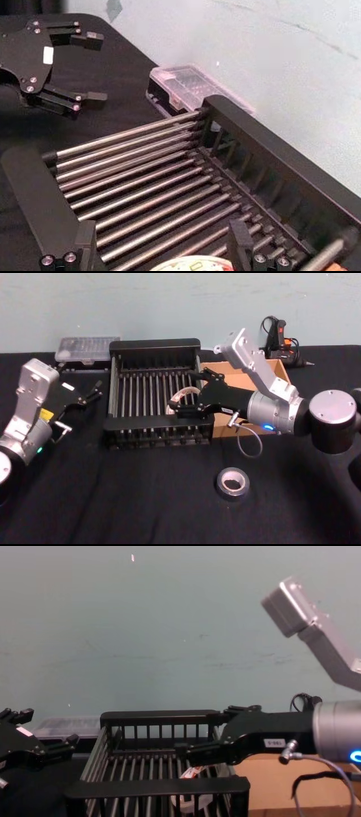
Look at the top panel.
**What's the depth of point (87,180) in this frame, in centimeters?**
33.7 centimeters

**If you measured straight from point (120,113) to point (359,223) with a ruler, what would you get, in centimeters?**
33.0 centimeters

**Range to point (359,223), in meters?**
0.291 meters

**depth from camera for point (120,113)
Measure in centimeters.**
49.0 centimeters

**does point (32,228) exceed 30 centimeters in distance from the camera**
no

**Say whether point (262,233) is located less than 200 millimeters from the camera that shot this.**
no

